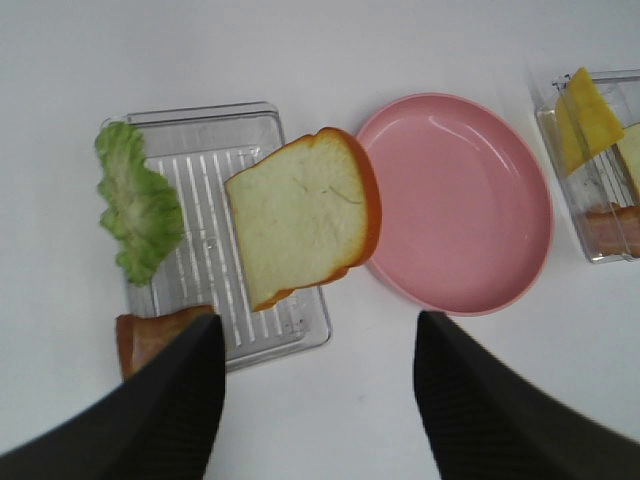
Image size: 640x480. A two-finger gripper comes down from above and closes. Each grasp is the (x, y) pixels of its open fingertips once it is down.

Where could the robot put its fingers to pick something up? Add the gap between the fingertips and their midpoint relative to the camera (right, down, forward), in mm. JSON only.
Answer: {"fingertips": [[107, 112], [154, 166]], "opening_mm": 53, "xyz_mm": [-138, -58, 368]}

